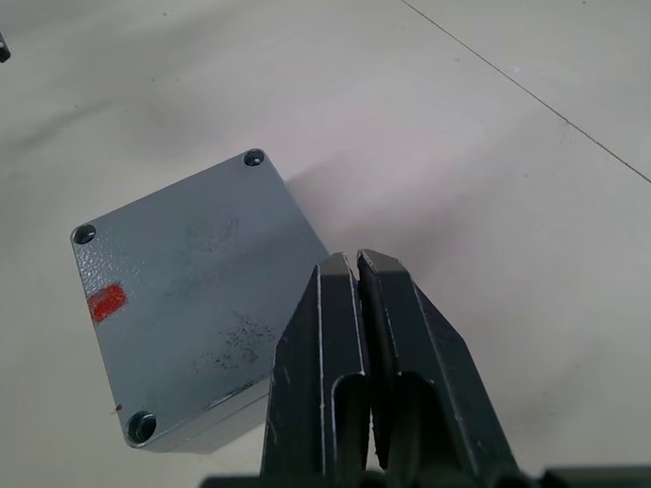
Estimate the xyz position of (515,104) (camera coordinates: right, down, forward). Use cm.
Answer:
(10.3, -7.4, 21.5)

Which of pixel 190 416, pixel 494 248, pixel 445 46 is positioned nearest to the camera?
pixel 190 416

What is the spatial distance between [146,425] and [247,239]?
5.7cm

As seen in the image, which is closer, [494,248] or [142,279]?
[142,279]

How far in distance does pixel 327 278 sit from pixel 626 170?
17.9 centimetres

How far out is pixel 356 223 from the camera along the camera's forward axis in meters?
0.185

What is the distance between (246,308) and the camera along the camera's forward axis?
11.1 cm

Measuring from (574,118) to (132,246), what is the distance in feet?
0.714

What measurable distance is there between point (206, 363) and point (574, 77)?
240 millimetres

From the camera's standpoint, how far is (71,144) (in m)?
0.227

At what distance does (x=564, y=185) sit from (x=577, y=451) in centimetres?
11.5

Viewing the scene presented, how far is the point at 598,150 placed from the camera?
194mm

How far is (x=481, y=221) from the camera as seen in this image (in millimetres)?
179

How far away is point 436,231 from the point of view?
0.179m

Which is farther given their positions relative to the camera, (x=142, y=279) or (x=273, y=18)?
(x=273, y=18)

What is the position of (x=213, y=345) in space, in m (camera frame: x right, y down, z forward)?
(-0.031, 0.029, 0.108)

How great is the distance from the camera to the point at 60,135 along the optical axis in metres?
0.231

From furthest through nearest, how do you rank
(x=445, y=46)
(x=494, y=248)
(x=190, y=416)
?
(x=445, y=46) → (x=494, y=248) → (x=190, y=416)

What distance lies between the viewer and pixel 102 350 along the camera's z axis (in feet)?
0.360

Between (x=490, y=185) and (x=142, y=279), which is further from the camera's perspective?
(x=490, y=185)

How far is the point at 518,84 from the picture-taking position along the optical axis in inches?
8.80

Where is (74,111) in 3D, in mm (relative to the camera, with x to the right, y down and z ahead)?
(-154, -79, 241)

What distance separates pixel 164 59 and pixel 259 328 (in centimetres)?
23.1
